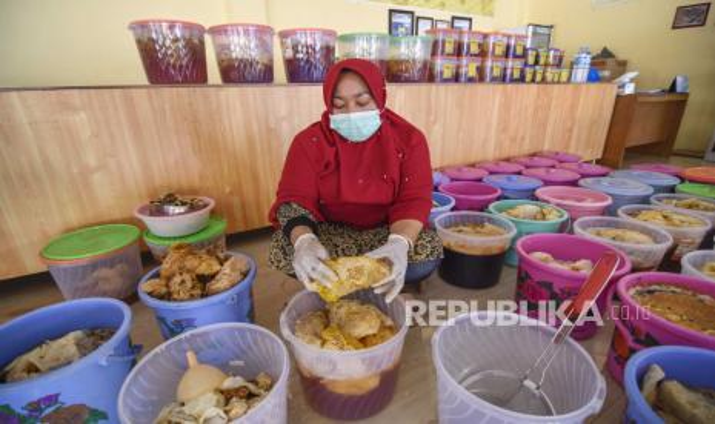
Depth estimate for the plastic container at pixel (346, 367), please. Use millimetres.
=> 976
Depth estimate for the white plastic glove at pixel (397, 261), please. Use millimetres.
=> 1099
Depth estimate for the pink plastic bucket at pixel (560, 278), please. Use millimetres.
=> 1247
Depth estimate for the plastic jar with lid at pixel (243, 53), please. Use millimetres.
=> 1765
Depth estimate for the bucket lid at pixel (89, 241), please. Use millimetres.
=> 1473
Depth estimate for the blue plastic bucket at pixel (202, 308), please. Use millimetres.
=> 1163
